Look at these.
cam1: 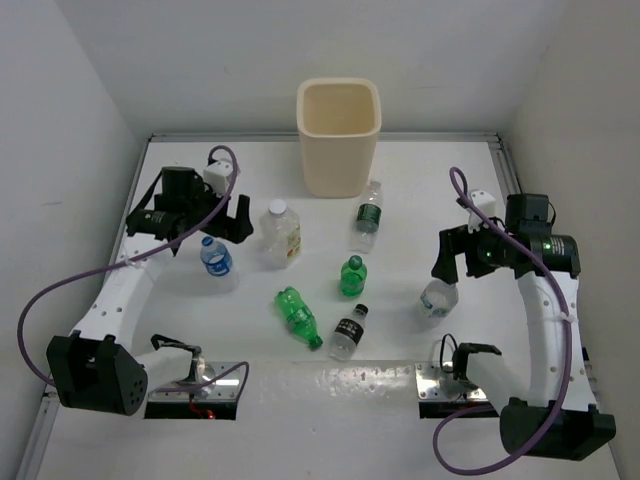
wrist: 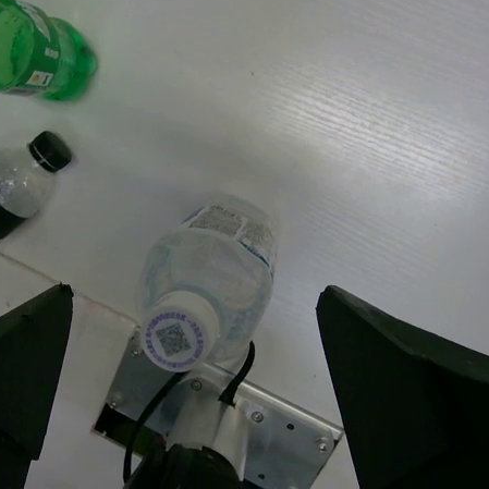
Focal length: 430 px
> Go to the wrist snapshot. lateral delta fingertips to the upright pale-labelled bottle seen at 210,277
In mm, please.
right by 7 mm
